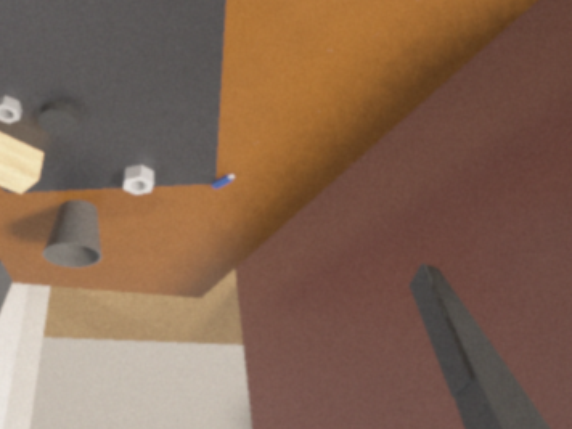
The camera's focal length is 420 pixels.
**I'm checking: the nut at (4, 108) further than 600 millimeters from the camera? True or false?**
False.

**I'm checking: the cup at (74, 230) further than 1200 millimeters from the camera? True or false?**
False.

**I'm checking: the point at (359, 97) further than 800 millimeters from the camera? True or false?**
False.

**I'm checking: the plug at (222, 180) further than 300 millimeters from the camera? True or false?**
True.

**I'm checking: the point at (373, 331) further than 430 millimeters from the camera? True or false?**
True.

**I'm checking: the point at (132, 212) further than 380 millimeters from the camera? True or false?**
True.

